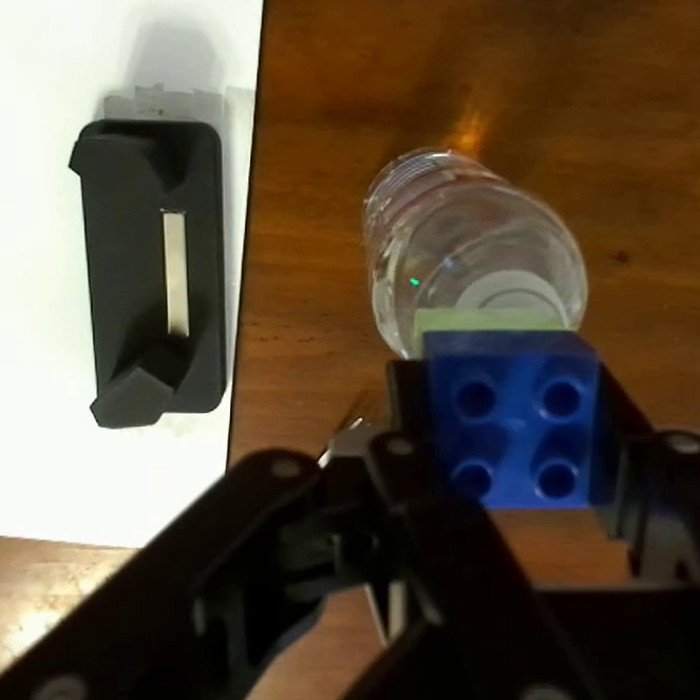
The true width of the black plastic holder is 6 centimetres.
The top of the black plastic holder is 6 centimetres above the work surface.
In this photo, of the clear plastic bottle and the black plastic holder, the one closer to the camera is the clear plastic bottle.
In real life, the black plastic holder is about 13 centimetres long.
